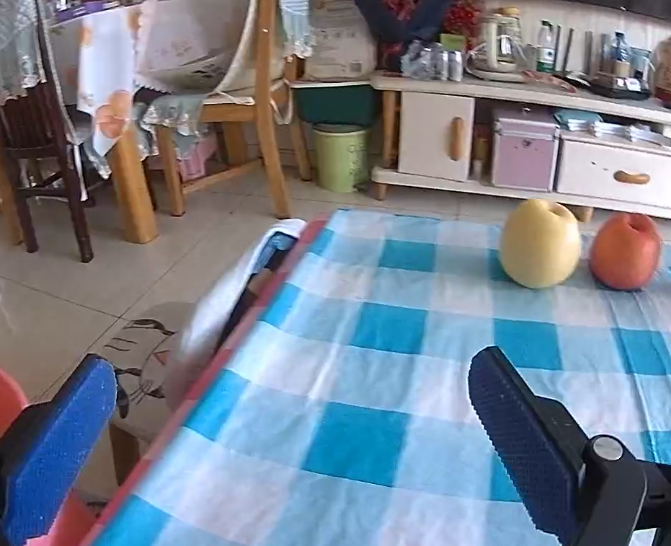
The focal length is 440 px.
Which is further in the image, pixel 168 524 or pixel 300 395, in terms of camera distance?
pixel 300 395

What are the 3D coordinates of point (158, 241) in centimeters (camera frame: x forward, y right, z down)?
(141.1, -59.8, -9.9)

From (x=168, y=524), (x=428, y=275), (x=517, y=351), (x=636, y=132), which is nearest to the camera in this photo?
(x=168, y=524)

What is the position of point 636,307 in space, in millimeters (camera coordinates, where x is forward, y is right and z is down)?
(350, 287, 40)

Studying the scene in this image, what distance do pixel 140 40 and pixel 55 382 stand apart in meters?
0.983

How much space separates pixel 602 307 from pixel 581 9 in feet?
4.939

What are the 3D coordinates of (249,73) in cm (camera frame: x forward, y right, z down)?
(126.2, -26.1, -62.2)

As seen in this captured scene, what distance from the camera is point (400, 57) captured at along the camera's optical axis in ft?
4.391

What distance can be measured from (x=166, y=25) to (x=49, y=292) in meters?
0.923

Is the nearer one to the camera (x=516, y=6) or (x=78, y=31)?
(x=78, y=31)

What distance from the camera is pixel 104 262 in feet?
4.287

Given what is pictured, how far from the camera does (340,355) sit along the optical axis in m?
0.329

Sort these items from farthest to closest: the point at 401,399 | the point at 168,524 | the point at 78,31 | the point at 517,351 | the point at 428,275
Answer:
the point at 78,31 → the point at 428,275 → the point at 517,351 → the point at 401,399 → the point at 168,524

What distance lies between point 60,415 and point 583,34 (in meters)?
1.839

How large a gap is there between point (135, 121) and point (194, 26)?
0.383 metres

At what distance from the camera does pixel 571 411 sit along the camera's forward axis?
0.267 meters

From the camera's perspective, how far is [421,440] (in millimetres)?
261

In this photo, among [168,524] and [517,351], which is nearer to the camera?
[168,524]

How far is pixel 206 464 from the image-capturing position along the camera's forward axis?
0.244 meters

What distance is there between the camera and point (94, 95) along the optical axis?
41.09 inches

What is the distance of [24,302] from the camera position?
113.2 centimetres

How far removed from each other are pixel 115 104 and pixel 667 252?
4.456ft

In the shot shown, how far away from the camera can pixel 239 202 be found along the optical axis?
5.376 ft
